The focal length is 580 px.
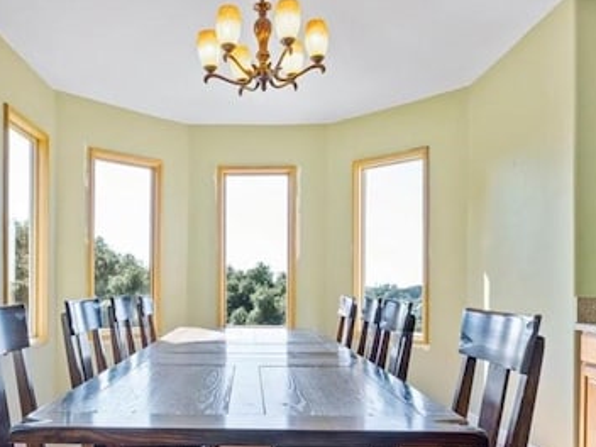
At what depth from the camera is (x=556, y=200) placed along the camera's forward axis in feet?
11.9

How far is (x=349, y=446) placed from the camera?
119cm

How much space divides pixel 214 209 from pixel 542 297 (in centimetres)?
304

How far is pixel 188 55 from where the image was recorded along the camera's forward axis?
4.12 metres

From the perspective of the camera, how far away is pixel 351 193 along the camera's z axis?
5.64m

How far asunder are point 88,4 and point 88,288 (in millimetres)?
2354

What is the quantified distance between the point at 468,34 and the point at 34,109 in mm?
3079

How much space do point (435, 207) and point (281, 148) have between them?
158cm

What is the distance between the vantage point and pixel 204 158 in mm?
5662

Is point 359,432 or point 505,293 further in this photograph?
point 505,293

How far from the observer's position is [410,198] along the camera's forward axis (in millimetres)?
5376

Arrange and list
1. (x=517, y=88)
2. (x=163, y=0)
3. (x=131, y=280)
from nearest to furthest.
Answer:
(x=163, y=0) → (x=517, y=88) → (x=131, y=280)

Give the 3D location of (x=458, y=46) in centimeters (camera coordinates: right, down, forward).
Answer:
(104, -116, 421)

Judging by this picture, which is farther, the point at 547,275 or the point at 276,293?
the point at 276,293

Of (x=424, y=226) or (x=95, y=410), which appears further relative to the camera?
(x=424, y=226)

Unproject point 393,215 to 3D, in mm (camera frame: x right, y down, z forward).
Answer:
(846, -48, 5477)

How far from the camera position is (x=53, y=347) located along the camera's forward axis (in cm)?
444

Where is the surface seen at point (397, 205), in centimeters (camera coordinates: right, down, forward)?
(87, -14, 546)

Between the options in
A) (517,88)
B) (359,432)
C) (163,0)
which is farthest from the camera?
(517,88)

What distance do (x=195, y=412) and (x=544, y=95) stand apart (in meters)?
3.24

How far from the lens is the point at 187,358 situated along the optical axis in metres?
2.31

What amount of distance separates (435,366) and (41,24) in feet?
12.9

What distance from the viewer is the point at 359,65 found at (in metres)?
4.44
